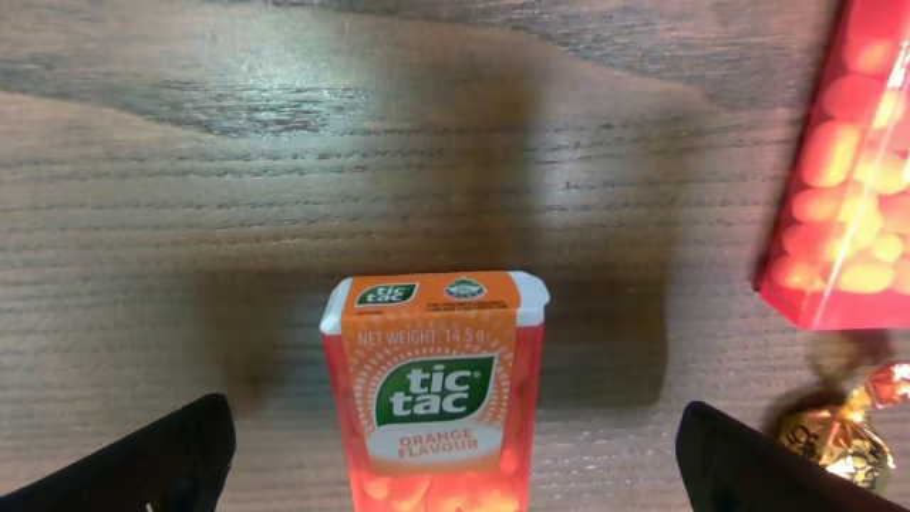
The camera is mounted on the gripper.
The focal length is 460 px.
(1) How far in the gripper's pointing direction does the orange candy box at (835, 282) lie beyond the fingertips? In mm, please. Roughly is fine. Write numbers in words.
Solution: Seven millimetres.
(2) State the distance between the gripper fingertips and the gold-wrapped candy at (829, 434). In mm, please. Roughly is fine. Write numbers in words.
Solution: Eighty-nine millimetres.
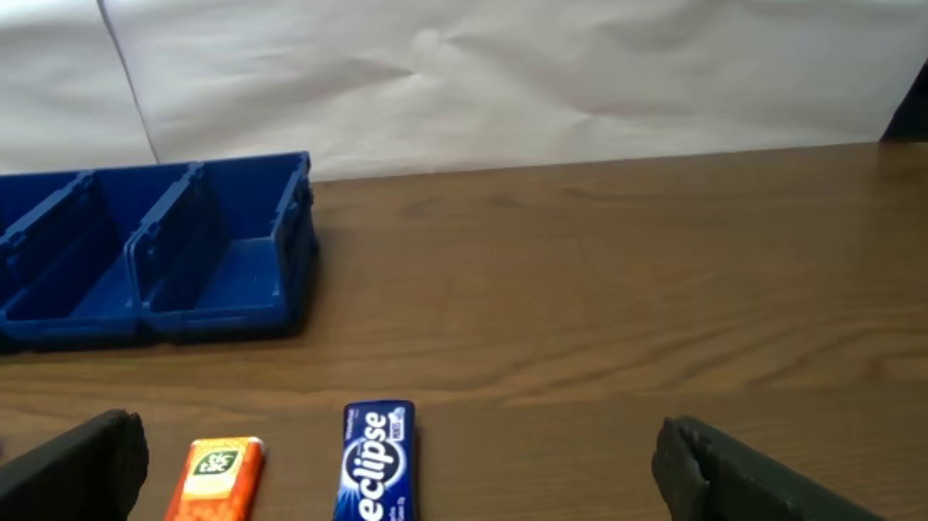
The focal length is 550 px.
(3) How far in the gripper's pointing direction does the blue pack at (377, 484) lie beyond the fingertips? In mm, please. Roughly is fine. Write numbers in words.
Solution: One hundred one millimetres.
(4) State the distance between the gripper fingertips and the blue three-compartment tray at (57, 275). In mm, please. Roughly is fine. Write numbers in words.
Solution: Four hundred ten millimetres.
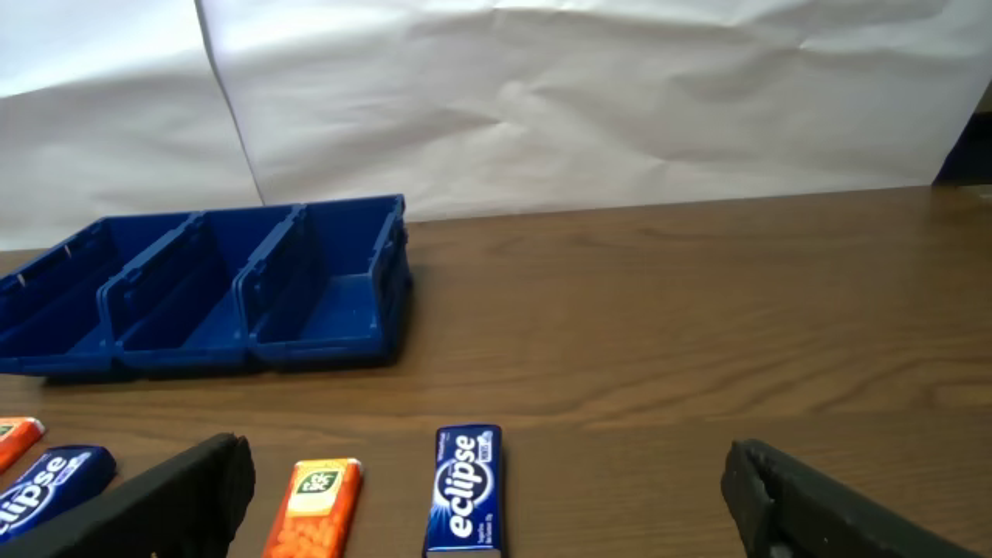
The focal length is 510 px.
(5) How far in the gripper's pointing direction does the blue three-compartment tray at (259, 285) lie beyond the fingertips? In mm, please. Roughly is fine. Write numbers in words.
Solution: Two hundred forty-six millimetres.
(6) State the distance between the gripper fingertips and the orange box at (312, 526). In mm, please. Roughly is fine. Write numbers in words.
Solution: Two hundred four millimetres.
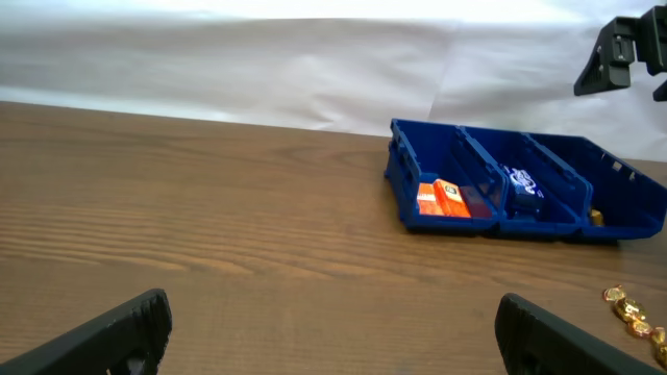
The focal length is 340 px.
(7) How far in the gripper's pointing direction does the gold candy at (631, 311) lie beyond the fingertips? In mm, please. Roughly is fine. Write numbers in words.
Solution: One hundred eighty-three millimetres.
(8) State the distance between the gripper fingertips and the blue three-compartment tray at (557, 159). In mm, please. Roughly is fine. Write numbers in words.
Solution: Four hundred thirty millimetres.
